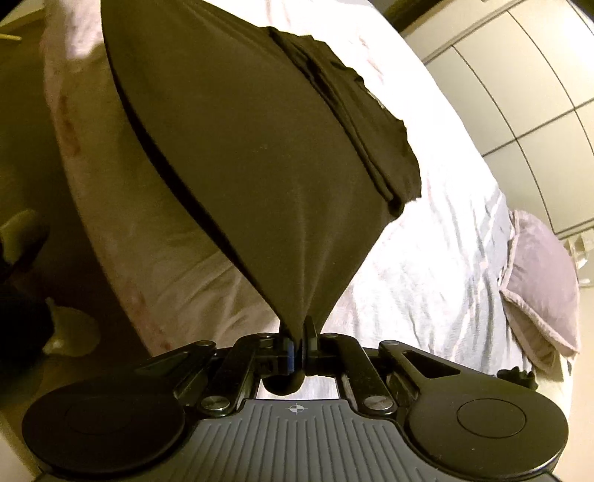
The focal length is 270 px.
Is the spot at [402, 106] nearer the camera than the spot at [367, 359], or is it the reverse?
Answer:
The spot at [367, 359] is closest.
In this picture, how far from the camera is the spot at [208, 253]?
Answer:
About 26 cm.
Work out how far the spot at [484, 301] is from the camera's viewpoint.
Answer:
The depth is 56 cm.
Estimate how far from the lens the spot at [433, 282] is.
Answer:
Estimated at 45 cm.
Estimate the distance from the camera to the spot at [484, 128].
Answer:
Maybe 130 cm.
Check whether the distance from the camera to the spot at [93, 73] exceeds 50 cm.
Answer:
no
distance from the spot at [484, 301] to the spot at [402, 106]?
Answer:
Best guess: 58 cm.
